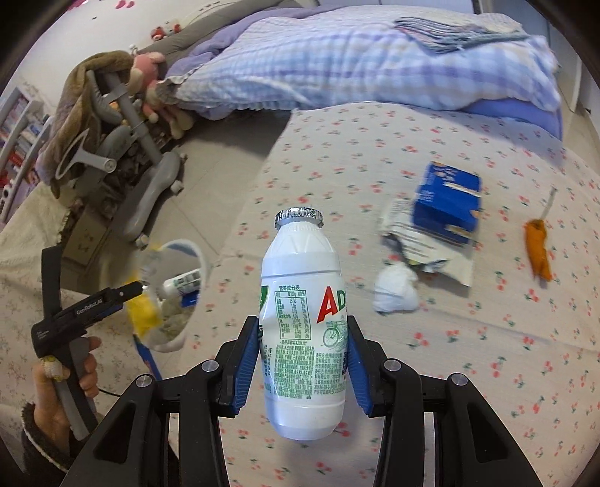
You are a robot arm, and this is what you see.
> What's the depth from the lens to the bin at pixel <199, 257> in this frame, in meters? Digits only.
0.316
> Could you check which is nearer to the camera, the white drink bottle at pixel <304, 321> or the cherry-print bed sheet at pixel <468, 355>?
white drink bottle
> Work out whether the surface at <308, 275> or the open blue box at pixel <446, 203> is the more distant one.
open blue box at pixel <446, 203>
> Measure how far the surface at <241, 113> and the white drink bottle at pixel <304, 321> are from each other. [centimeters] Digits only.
136.2
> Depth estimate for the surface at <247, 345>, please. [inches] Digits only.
3.6
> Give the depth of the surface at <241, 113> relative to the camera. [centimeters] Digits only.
108.1
